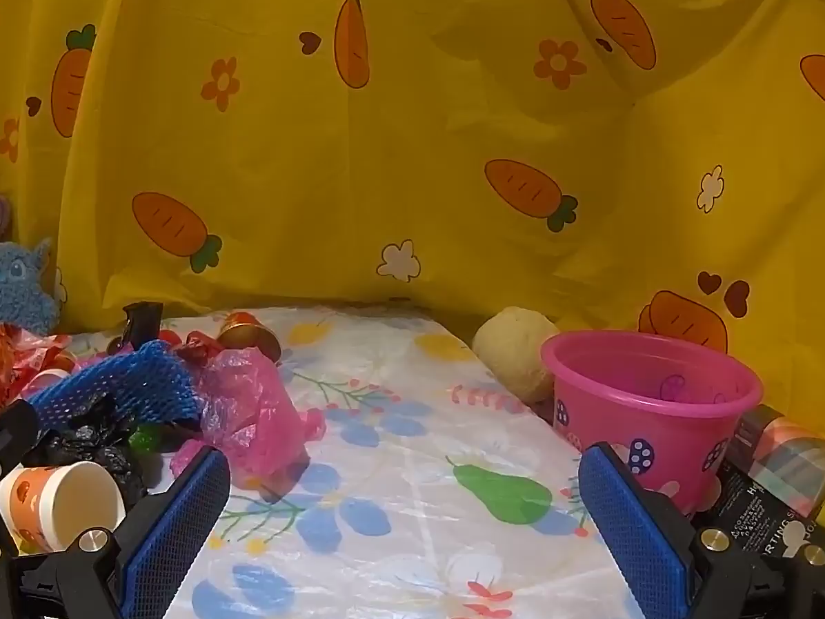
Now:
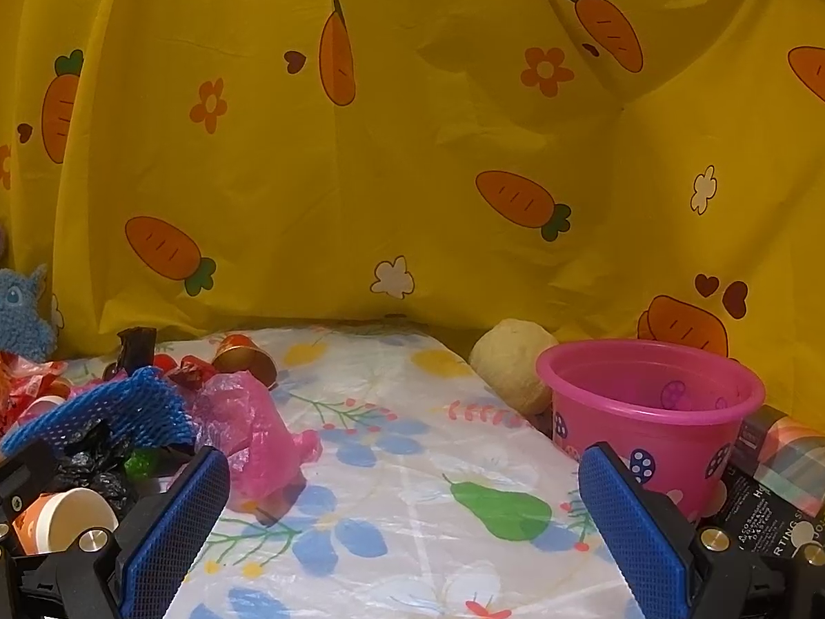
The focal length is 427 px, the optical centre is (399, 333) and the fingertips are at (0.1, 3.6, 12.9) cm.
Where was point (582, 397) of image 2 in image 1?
[584, 384]
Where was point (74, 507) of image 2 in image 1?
[78, 482]
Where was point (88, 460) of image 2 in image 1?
[92, 434]
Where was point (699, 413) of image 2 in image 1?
[698, 406]
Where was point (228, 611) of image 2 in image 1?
[232, 587]
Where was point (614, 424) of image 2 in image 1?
[615, 412]
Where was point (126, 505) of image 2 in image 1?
[130, 480]
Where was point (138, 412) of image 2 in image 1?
[144, 386]
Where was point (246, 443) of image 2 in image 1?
[253, 419]
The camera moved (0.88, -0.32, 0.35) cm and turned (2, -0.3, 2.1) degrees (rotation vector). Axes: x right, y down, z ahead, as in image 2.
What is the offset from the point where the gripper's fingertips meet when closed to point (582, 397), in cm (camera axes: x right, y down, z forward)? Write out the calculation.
Match in image 1: (584, 384)
Lens distortion: small
With the camera's turn undone = (584, 384) rotated by (-2, 0.3, -2.1) degrees = (590, 392)
Disparity in x = 590 - 582 = 8 px, too small to triangulate
Depth ≈ 31.2 cm
Right of the camera ≈ 14.4 cm
Down from the camera ≈ 5.0 cm
Offset = (right, down, depth) - fingertips = (14.4, 5.0, 31.2) - (0.1, 3.6, 12.9) = (14.3, 1.4, 18.3) cm
Between the fingers? no
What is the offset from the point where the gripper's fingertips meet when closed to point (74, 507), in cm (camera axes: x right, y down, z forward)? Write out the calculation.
Match in image 1: (78, 482)
Lens distortion: too large to triangulate
Depth ≈ 18.8 cm
Right of the camera ≈ -19.9 cm
Down from the camera ≈ 10.6 cm
Offset = (right, down, depth) - fingertips = (-19.9, 10.6, 18.8) - (0.1, 3.6, 12.9) = (-20.0, 7.0, 5.9) cm
Between the fingers? no
